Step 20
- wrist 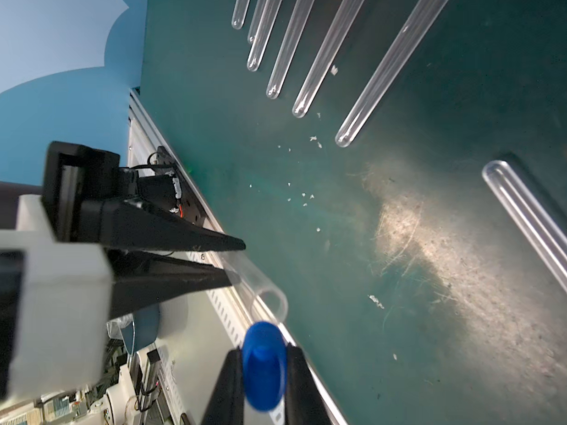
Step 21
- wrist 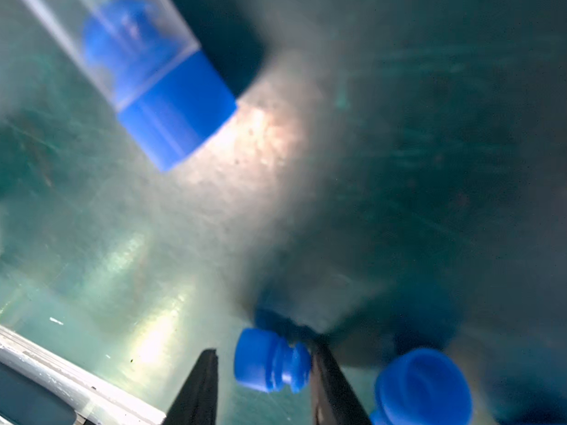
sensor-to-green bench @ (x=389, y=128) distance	47 millimeters.
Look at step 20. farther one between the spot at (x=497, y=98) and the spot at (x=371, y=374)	The spot at (x=371, y=374).
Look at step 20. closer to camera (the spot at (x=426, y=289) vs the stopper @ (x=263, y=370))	The stopper @ (x=263, y=370).
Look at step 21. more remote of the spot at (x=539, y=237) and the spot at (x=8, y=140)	The spot at (x=8, y=140).
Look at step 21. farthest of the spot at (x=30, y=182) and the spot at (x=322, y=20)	The spot at (x=30, y=182).
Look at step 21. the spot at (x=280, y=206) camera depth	65 millimeters.
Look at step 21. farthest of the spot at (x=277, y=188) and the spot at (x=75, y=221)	The spot at (x=75, y=221).
